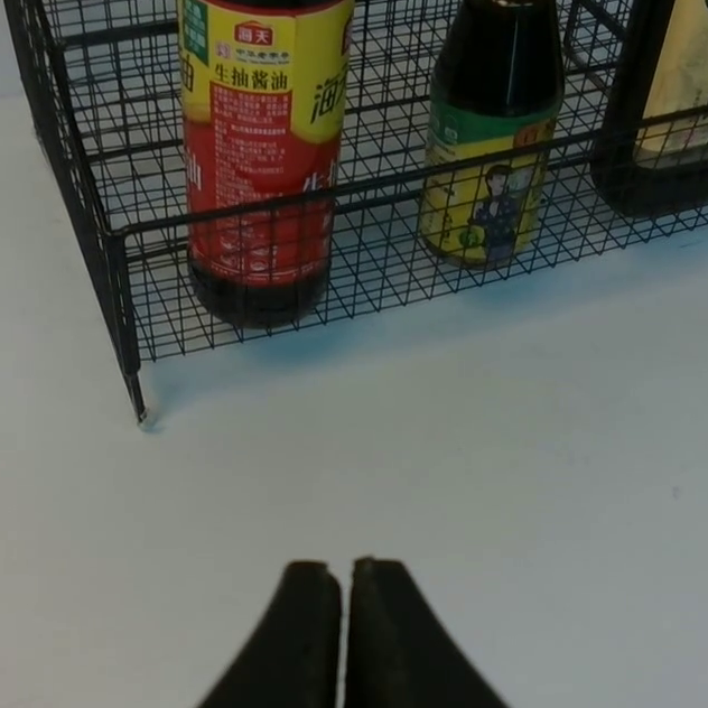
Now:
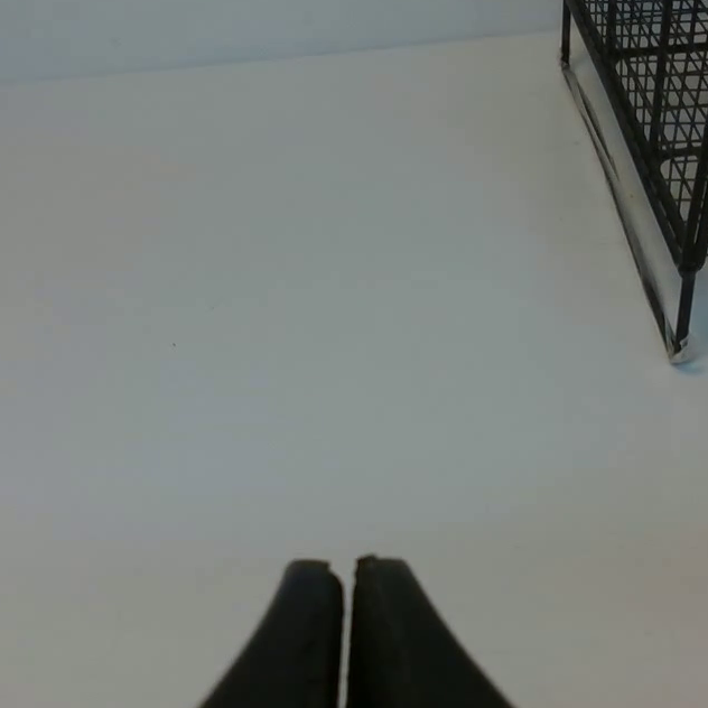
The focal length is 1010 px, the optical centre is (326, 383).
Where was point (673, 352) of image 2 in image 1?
[139, 421]
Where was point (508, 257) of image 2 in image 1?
[7, 347]
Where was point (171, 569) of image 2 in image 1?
out of view
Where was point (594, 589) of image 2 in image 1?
[91, 633]
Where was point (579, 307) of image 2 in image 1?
[68, 388]
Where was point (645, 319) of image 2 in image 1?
[120, 391]
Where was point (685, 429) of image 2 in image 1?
[151, 485]
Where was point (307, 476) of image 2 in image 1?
out of view
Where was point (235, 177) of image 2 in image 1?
out of view
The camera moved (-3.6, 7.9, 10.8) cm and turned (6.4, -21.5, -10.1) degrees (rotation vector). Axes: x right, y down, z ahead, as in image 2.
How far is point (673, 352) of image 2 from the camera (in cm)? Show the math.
In image 1: (139, 421)
Lens distortion: small
Without the rotation = (139, 421) rotated by (-6.4, 21.5, 10.1) degrees = (507, 536)
Shift in y = 536 - 352 = 184 px
Pixels from centre = 536 - 383 = 153 px
Depth = (focal length * move down - pixels from centre * move ahead) / shift = (1010 * 7.9 - 153 * 10.8) / 184 = (7979 - 1652.4) / 184 = 6326.6 / 184 = 34.4 cm
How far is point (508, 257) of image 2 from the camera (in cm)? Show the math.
In image 1: (7, 347)
Lens distortion: small
Without the rotation = (7, 347) rotated by (-6.4, 21.5, 10.1) degrees = (395, 440)
Shift in y = 440 - 257 = 183 px
Pixels from centre = 440 - 383 = 57 px
Depth = (focal length * move down - pixels from centre * move ahead) / shift = (1010 * 7.9 - 57 * 10.8) / 183 = (7979 - 615.6) / 183 = 7363.4 / 183 = 40.2 cm
